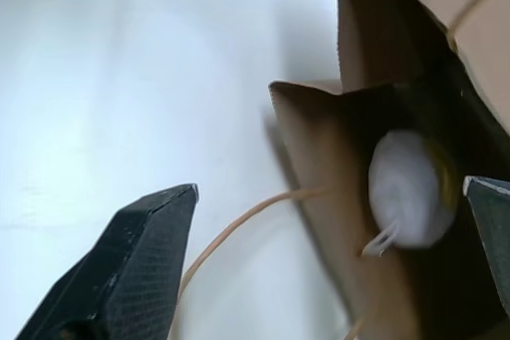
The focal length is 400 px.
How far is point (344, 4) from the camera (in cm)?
18.2
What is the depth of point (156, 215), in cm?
7.6
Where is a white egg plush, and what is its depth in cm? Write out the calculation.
Position in the image: (410, 188)
Edge pixels: (409, 248), (417, 133)
Size in pixels = √((417 − 409)² + (248 − 133)²) = 115 px
Physical size ≈ 6.4 cm
Depth = focal length × physical size ÷ size in pixels = 400 × 6.4 ÷ 115 = 22.3 cm
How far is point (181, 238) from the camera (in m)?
0.091
